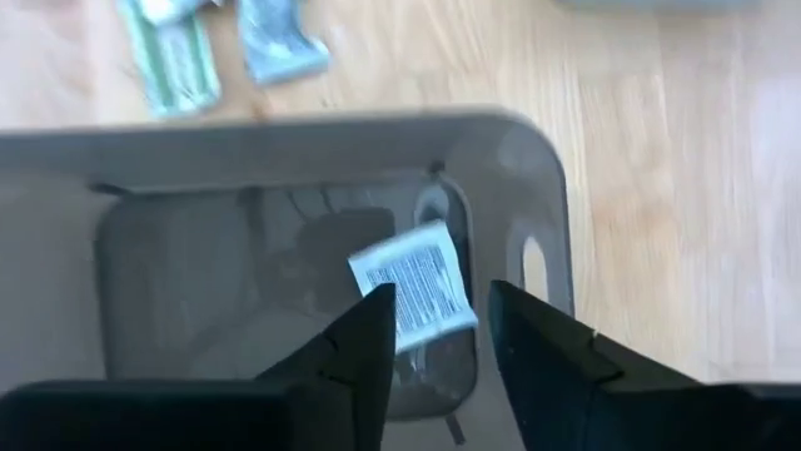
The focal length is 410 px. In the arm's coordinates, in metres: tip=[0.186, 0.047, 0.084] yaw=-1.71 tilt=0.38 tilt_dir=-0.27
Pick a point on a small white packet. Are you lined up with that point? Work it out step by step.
Small white packet: pixel (413, 261)
Spot straight below the gripper: (417, 269)
Gap right in the image ≈ -0.002 m
Gap up in the image ≈ 0.004 m
Image right, in the arm's axes = (cos(yaw), sin(yaw)) = (cos(-1.71), sin(-1.71)) = (-0.139, -0.990)
Image up, in the arm's axes = (-sin(yaw), cos(yaw)) = (0.990, -0.139)
Move = gap right × image right + gap up × image up = -0.002 × (-0.139, -0.990) + 0.004 × (0.990, -0.139) = (0.004, 0.001) m
Goal = tip + move = (0.186, 0.047) + (0.004, 0.001) = (0.190, 0.048) m
Length of the move = √(0.004² + 0.001²) = 0.004 m
Lined up (within 0.02 m)? 0.004 < 0.02, so yes
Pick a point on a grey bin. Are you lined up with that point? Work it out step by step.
Grey bin: pixel (238, 219)
Spot straight below the gripper: (417, 269)
Gap right in the image ≈ -0.085 m
Gap up in the image ≈ 0.023 m
Image right, in the arm's axes = (cos(yaw), sin(yaw)) = (cos(-1.71), sin(-1.71)) = (-0.139, -0.990)
Image up, in the arm's axes = (-sin(yaw), cos(yaw)) = (0.990, -0.139)
Move = gap right × image right + gap up × image up = -0.085 × (-0.139, -0.990) + 0.023 × (0.990, -0.139) = (0.035, 0.081) m
Goal = tip + move = (0.186, 0.047) + (0.035, 0.081) = (0.221, 0.128) m
Length of the move = √(0.035² + 0.081²) = 0.088 m
Lined up (within 0.02 m)? 0.088 ≥ 0.02, so no
